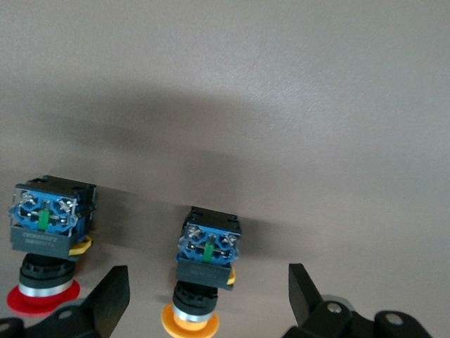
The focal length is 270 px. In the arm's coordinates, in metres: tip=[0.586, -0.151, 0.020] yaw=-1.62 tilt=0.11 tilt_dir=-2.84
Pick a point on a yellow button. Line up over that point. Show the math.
Yellow button: at (204, 271)
Going straight down, the gripper lands at: (208, 265)
Error right in the picture: about -0.003 m
Error up in the picture: about -0.004 m
Picture right, in the arm's axes = (cos(yaw), sin(yaw)) = (cos(-1.62), sin(-1.62)) = (-0.049, -0.999)
Picture up, in the arm's axes = (-sin(yaw), cos(yaw)) = (0.999, -0.049)
Move = error right * picture right + error up * picture up = -0.003 * (-0.049, -0.999) + (-0.004) * (0.999, -0.049) = (-0.004, 0.003) m
New position = tip + move = (0.586, -0.151) + (-0.004, 0.003) = (0.582, -0.148) m
Length of the move = sqrt((-0.004)^2 + 0.003^2) = 0.005 m
Lined up to begin with (within 0.02 m)? 0.005 < 0.02, so yes
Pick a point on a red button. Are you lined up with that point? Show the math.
Red button: at (42, 271)
Going straight down, the gripper lands at: (208, 265)
Error right in the picture: about -0.100 m
Error up in the picture: about 0.000 m
Picture right, in the arm's axes = (cos(yaw), sin(yaw)) = (cos(-1.62), sin(-1.62)) = (-0.049, -0.999)
Picture up, in the arm's axes = (-sin(yaw), cos(yaw)) = (0.999, -0.049)
Move = error right * picture right + error up * picture up = -0.100 * (-0.049, -0.999) + 0.000 * (0.999, -0.049) = (0.005, 0.100) m
New position = tip + move = (0.586, -0.151) + (0.005, 0.100) = (0.591, -0.051) m
Length of the move = sqrt(0.005^2 + 0.100^2) = 0.100 m
Lined up (within 0.02 m)? 0.100 >= 0.02, so no
